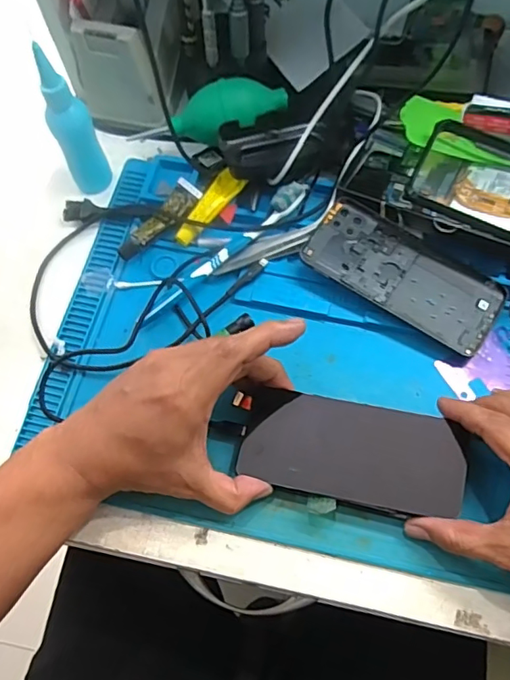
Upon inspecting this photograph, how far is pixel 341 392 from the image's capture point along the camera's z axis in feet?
1.35

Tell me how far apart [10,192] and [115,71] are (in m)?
1.56

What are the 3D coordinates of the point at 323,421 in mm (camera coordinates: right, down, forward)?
(61, 74, 451)

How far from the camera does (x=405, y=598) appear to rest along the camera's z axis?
336 millimetres

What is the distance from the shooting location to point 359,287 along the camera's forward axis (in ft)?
1.41

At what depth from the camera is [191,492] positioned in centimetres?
34.0

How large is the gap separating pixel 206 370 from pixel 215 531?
128 mm

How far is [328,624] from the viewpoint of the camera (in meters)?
0.52

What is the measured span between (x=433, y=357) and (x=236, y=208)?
215 mm

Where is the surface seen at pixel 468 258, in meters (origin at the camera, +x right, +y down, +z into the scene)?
(0.184, -0.068, 0.458)

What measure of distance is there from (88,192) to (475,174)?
13.39 inches

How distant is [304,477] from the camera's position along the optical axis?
44.8 centimetres

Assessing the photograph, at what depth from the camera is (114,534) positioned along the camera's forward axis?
1.208ft

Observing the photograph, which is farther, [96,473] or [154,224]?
[154,224]

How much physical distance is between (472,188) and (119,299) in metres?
0.31

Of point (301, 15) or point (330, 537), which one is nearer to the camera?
point (330, 537)

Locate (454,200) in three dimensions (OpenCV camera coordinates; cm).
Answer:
(16.2, -11.0, 43.9)

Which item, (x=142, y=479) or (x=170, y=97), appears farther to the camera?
(x=170, y=97)

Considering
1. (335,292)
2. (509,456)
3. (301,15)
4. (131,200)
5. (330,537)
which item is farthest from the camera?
(301,15)

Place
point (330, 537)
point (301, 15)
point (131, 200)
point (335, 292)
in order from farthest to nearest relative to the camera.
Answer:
point (301, 15)
point (131, 200)
point (335, 292)
point (330, 537)

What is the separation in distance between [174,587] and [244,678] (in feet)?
0.37

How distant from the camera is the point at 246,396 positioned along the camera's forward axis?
0.39 m

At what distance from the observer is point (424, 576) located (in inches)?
13.32
